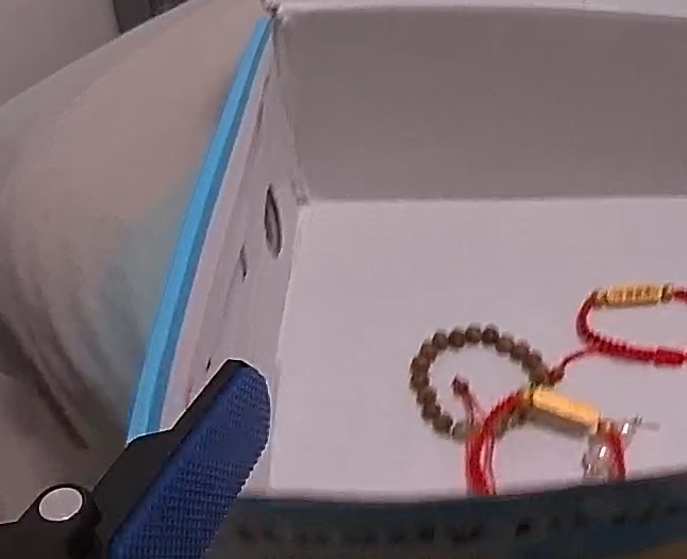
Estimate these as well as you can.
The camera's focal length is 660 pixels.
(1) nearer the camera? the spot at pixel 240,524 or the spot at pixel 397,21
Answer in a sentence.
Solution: The nearer one is the spot at pixel 240,524.
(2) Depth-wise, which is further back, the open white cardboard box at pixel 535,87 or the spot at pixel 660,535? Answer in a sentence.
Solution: That's the open white cardboard box at pixel 535,87.
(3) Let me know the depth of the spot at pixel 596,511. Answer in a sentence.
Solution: It's about 149 millimeters away.
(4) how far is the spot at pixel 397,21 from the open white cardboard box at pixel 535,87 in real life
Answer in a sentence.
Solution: I'd say 80 millimeters.
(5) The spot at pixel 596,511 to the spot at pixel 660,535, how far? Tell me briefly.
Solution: Approximately 42 millimeters.
